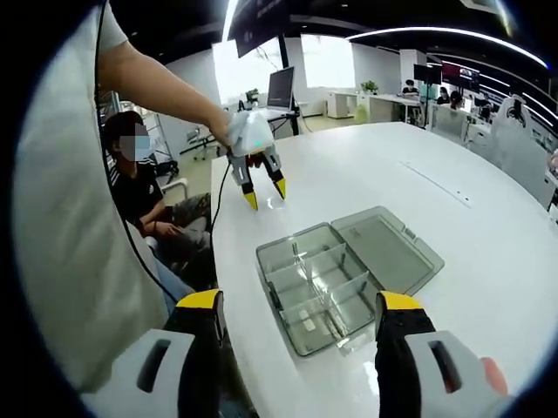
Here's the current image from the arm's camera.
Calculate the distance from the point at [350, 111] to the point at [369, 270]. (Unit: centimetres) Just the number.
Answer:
494
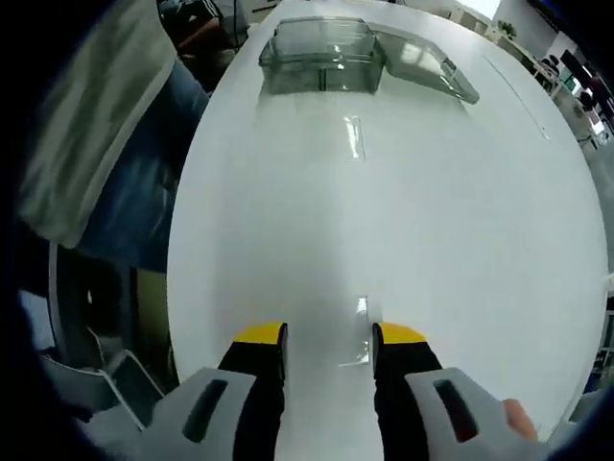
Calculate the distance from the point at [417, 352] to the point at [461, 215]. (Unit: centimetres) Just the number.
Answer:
12
